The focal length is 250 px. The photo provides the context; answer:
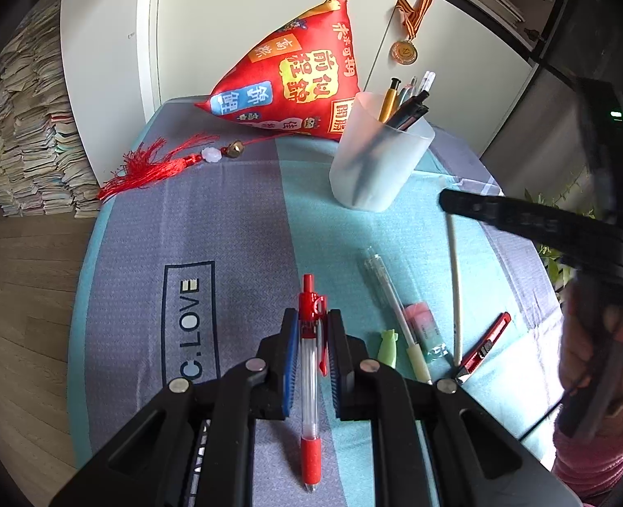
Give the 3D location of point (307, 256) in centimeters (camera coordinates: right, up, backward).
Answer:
(-0.3, -0.3, -19.6)

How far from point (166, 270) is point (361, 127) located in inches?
7.16

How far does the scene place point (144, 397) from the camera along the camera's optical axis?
11.1cm

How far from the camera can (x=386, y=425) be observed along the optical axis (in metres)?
0.051

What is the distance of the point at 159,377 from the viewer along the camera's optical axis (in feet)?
0.401

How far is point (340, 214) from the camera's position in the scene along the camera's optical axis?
9.00 inches

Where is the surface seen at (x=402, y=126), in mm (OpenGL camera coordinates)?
(65, 91, -154)

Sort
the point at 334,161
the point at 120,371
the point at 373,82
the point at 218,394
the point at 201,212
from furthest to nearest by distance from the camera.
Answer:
the point at 373,82 > the point at 334,161 > the point at 201,212 > the point at 120,371 > the point at 218,394

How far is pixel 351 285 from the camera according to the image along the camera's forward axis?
0.191 meters

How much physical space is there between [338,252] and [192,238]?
118 mm

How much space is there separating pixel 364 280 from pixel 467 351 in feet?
0.379

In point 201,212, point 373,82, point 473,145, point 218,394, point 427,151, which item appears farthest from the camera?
point 473,145

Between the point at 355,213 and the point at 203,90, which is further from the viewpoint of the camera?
the point at 203,90

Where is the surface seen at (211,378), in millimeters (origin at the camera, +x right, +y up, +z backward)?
(-62, -77, -132)

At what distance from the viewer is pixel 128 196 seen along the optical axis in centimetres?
18.5

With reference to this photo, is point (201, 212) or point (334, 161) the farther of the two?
point (334, 161)

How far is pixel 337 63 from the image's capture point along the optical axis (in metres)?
0.201

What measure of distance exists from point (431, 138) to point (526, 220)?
0.380 feet

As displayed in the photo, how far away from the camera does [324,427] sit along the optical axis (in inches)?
5.07

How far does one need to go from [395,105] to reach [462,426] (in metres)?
0.233

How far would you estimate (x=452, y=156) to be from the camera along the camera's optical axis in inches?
14.34

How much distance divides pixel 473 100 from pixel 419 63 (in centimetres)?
23.6

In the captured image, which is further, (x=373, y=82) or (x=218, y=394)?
(x=373, y=82)
